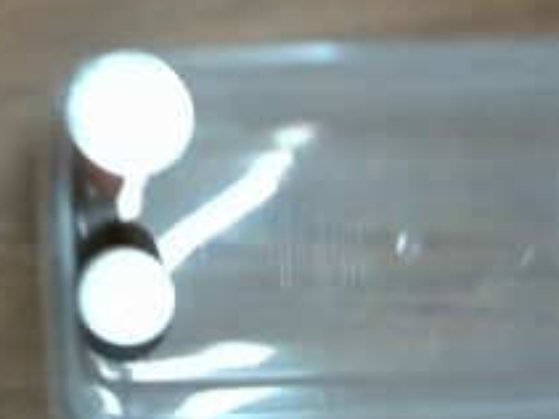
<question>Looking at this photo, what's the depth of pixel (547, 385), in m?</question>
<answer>0.420 m</answer>
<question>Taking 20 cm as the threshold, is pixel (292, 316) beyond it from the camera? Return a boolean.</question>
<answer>true</answer>
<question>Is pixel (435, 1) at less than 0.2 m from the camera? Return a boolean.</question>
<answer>false</answer>
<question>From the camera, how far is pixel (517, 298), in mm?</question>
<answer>419 mm</answer>
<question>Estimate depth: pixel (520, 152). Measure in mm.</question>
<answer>425 mm</answer>
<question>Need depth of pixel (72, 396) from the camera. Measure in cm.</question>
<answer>36.5 cm</answer>
